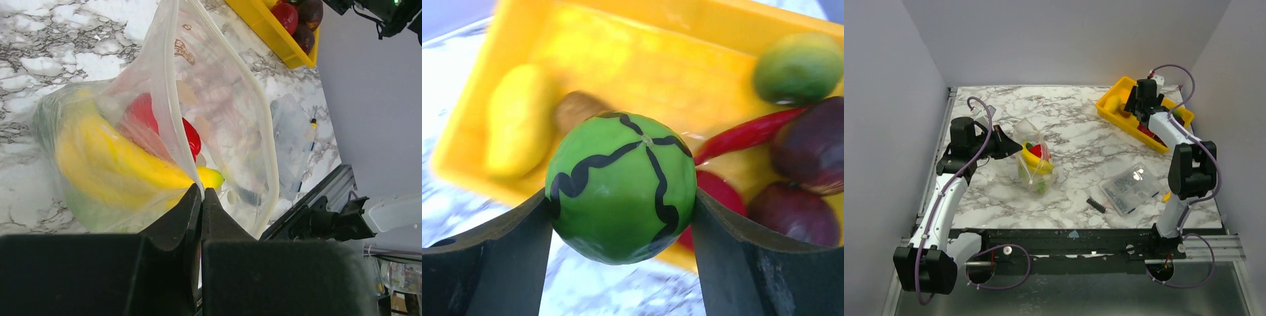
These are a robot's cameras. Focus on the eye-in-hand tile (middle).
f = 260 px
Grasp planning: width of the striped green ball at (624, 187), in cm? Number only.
6.7

